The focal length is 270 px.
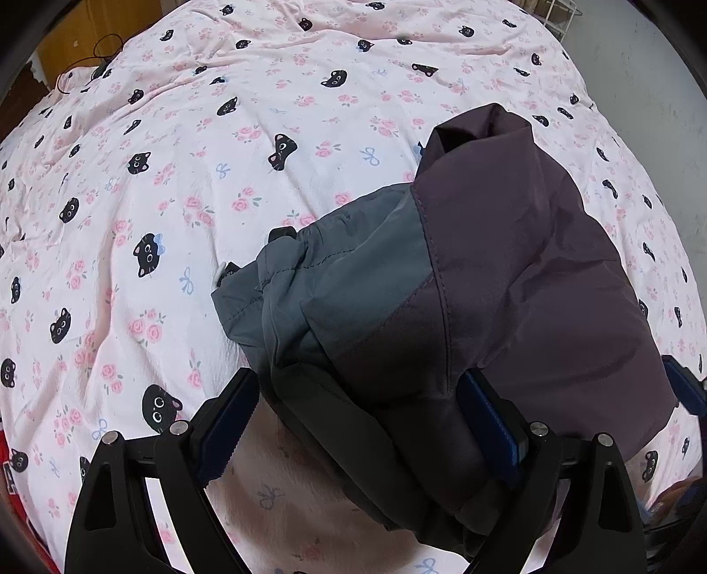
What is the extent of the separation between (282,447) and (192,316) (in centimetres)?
8.9

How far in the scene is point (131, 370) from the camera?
0.383 feet

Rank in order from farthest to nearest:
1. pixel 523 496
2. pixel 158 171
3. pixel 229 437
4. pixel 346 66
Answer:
pixel 346 66 > pixel 158 171 > pixel 229 437 > pixel 523 496

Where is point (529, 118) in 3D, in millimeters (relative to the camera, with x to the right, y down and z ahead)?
(233, -238, 242)

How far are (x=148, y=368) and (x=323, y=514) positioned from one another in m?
0.125

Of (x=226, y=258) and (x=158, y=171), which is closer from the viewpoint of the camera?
(x=226, y=258)

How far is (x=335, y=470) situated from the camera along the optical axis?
3.68 inches

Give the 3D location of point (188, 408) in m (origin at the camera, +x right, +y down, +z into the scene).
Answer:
(-0.091, 0.060, 0.119)

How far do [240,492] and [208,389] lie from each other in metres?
0.057

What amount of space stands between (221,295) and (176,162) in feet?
0.554

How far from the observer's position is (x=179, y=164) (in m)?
0.181

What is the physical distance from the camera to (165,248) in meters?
0.154

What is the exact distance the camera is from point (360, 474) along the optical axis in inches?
3.22

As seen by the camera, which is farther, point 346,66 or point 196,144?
point 346,66

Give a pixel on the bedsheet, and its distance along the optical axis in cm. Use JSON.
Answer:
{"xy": [176, 176], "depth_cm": 17.6}

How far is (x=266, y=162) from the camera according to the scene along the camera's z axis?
18.1 centimetres

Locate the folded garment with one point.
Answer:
(486, 287)

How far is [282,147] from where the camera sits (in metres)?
0.171

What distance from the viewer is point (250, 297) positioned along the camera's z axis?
0.112m
